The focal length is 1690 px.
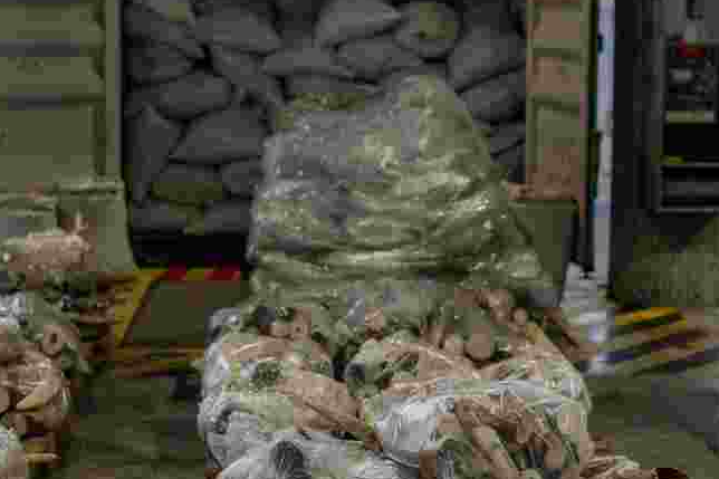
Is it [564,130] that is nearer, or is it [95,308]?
[95,308]

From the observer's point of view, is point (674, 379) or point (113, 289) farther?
point (113, 289)

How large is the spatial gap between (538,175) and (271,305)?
3.73 metres

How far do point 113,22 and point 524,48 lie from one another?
8.55 ft

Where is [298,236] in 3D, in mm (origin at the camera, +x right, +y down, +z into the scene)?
(-260, -14, 7208)

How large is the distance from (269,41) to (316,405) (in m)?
5.91

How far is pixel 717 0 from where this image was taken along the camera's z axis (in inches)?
358

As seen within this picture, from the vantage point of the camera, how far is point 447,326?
257 inches

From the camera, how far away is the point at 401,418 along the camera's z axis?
4.61 metres

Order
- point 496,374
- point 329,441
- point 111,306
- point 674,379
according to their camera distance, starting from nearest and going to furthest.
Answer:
point 329,441
point 496,374
point 674,379
point 111,306

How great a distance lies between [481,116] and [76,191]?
103 inches

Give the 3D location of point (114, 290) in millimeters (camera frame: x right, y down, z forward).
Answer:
(-1408, 295, 9692)

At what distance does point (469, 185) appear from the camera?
732 centimetres

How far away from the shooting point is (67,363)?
21.8 feet

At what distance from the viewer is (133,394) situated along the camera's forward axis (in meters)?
7.31

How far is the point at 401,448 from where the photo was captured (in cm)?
450

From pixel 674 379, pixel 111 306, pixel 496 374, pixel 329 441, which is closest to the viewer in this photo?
pixel 329 441

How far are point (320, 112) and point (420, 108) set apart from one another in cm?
57

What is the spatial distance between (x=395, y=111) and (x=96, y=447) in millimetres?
2145

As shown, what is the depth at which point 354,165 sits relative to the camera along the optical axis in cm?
729

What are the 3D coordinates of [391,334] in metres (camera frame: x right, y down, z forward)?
(0.12, 0.37, 6.50)

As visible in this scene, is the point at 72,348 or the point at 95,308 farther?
the point at 95,308

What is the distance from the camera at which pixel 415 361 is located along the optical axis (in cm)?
573
